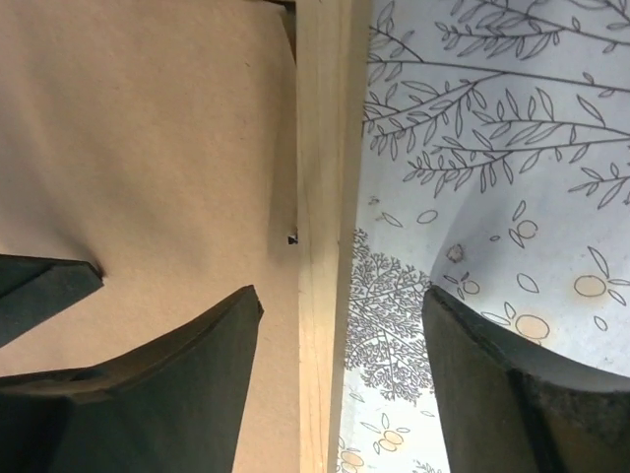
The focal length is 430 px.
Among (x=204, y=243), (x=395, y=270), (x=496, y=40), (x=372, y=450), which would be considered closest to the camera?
(x=496, y=40)

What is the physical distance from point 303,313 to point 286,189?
5.0 centimetres

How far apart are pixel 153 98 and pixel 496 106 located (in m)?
0.113

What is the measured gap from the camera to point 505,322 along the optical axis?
0.143 meters

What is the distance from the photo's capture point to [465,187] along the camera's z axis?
0.127 m

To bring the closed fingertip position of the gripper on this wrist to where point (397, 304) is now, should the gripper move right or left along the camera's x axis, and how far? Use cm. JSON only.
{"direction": "right", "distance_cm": 2.3}

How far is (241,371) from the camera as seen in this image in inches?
4.70

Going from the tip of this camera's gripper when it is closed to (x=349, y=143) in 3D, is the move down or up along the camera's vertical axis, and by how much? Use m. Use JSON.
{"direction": "up", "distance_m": 0.048}

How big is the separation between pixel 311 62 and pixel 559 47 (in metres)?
0.063

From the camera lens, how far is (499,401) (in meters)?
0.070

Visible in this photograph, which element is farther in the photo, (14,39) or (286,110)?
(14,39)

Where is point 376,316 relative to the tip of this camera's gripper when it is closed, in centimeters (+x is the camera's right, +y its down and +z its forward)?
(1.6, 1.2, 1.9)

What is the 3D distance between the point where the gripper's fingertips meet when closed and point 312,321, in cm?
2.5

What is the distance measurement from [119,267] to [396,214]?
143mm

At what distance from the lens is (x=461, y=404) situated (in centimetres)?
9.3

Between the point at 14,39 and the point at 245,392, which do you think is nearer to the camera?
the point at 245,392

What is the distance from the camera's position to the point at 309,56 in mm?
118

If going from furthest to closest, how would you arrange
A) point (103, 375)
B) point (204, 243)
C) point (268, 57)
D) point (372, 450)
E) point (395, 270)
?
point (372, 450) → point (204, 243) → point (395, 270) → point (268, 57) → point (103, 375)

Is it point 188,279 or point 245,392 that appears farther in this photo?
point 188,279

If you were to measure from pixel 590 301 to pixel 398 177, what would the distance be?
0.234ft

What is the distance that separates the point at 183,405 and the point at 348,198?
0.083 meters

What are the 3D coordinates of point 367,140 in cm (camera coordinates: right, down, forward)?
(1.7, -3.0, 13.3)

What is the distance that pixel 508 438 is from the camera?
66 mm

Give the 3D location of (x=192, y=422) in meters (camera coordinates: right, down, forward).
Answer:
(-0.023, 0.036, 0.083)

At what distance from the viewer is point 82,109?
0.169m

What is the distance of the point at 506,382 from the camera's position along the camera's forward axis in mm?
66

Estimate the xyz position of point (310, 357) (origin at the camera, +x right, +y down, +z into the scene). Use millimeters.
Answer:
(-2, 51, 180)
